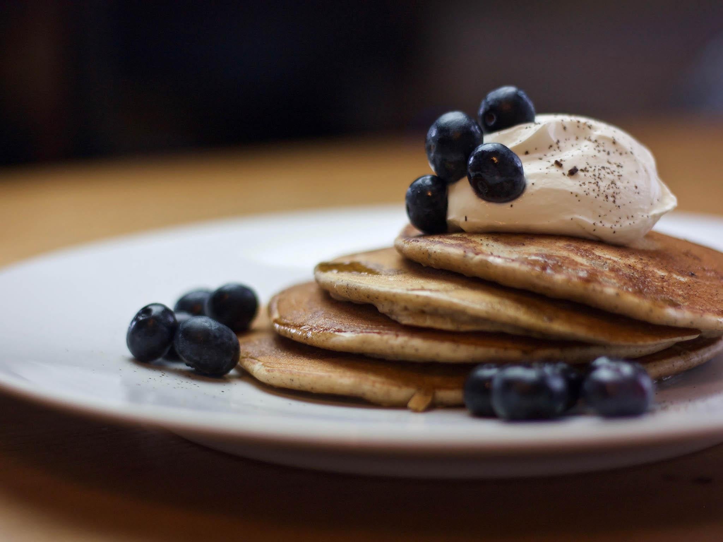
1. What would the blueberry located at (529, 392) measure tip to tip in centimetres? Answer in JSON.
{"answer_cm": 1.5}
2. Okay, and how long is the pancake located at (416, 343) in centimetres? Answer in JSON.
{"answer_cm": 9.1}
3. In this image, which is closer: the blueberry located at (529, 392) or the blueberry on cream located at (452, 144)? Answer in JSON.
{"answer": "blueberry"}
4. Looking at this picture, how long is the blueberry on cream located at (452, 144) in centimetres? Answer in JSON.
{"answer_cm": 1.7}
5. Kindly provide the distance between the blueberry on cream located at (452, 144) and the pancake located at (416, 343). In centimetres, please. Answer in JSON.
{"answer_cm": 5.6}
